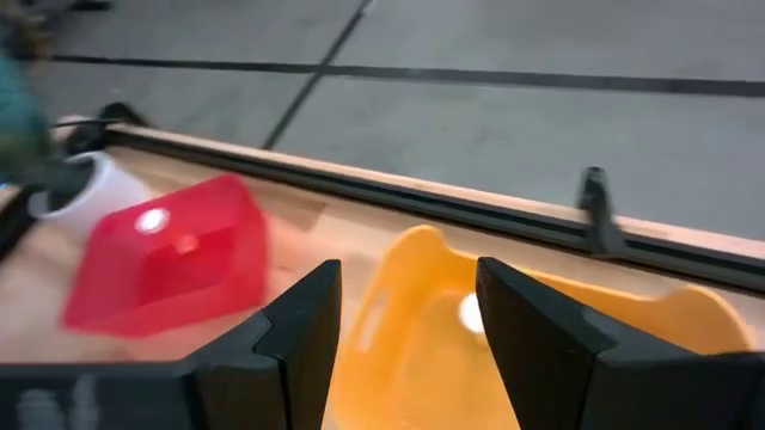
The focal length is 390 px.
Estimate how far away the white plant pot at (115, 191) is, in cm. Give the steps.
Real span ≈ 9.1 cm
Edge pixels: (62, 227), (118, 168)
Span in the image = sqrt((118 - 62)^2 + (227 - 168)^2) = 81 px
Distance from the camera = focal length * real span / span in the image = 390 * 9.1 / 81 = 43.8 cm
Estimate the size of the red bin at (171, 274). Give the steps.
Real span ≈ 19.1 cm
Edge pixels: (75, 284), (266, 234)
Span in the image = sqrt((266 - 75)^2 + (284 - 234)^2) = 197 px
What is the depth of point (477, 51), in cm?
171.6
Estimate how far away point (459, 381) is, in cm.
28.8
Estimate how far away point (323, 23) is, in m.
2.266
